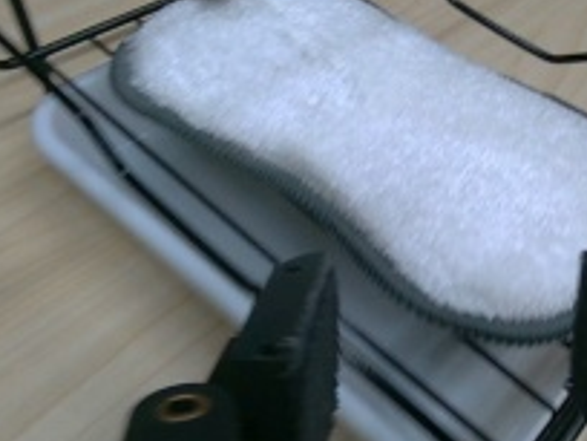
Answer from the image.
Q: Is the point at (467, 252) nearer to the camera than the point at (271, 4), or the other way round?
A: The point at (467, 252) is nearer.
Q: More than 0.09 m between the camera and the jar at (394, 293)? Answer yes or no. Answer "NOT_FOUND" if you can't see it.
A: NOT_FOUND
